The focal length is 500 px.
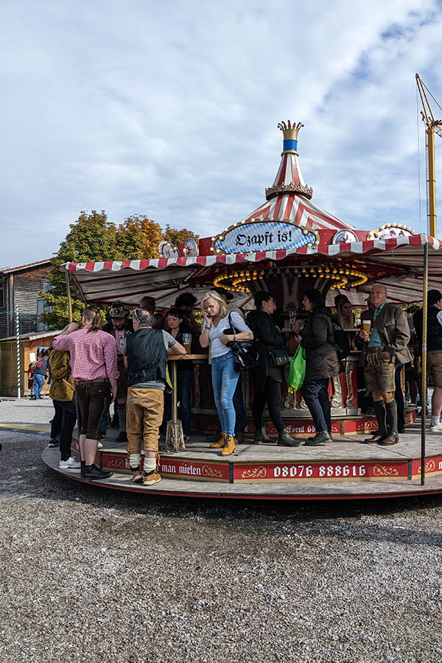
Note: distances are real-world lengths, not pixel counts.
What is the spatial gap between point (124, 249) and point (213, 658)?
84.2 ft

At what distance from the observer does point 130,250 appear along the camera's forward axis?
88.5 feet

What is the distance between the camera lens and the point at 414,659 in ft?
8.12

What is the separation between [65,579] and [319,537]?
2.01 m

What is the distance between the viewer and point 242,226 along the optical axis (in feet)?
21.9

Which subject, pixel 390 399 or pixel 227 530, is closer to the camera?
pixel 227 530

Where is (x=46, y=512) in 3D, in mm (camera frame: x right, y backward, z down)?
(-1758, -5078, 1825)

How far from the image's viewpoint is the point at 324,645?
2.61 m

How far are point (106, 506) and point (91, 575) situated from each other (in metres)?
1.66

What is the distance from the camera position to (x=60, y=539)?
4.29 m

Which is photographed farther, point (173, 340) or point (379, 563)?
point (173, 340)

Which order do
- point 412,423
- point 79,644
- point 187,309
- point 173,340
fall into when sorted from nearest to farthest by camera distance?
point 79,644
point 173,340
point 187,309
point 412,423

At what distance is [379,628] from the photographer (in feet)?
9.11

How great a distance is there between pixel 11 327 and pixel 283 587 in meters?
30.3

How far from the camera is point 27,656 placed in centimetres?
260

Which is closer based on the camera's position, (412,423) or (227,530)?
(227,530)

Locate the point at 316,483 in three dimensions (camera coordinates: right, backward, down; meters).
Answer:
(0.92, -4.86, 1.47)

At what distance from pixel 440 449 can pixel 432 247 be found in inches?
86.6

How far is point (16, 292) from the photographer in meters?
30.5

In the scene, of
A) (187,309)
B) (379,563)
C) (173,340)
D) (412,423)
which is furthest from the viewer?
(412,423)

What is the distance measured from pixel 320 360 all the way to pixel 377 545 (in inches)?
90.7

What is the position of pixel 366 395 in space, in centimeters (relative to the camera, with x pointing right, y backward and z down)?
(209, -721, 92)

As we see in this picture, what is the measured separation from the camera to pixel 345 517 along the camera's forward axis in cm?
466
